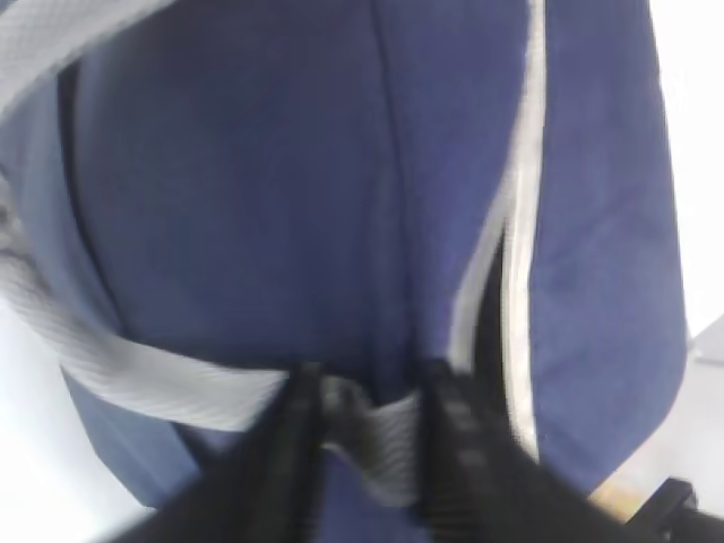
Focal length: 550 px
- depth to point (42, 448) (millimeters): 254
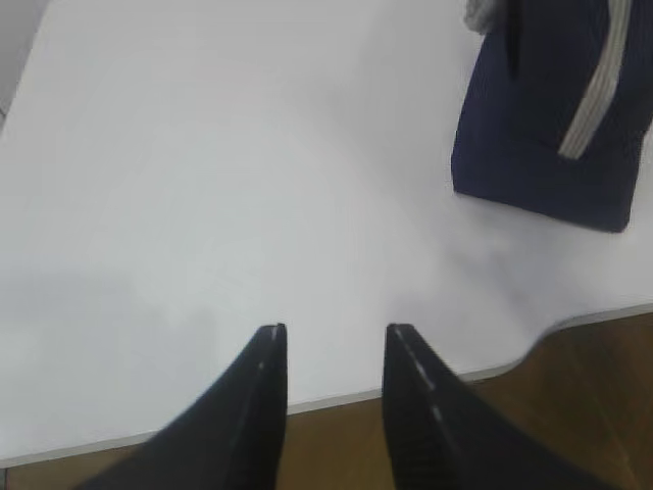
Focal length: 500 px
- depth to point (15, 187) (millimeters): 485
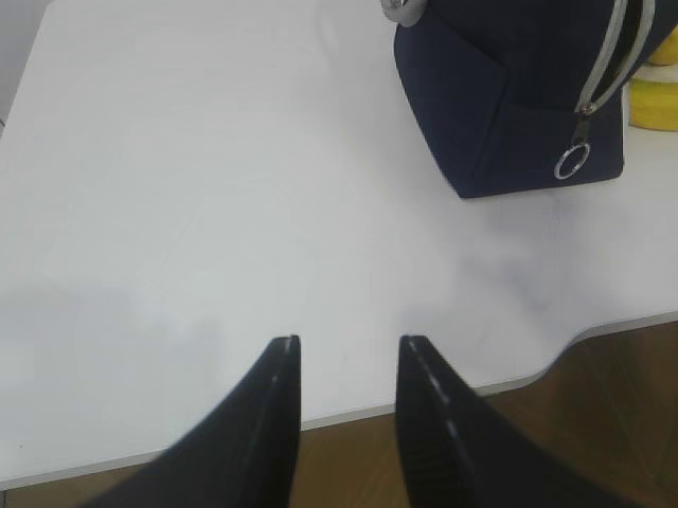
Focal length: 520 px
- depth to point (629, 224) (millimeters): 426
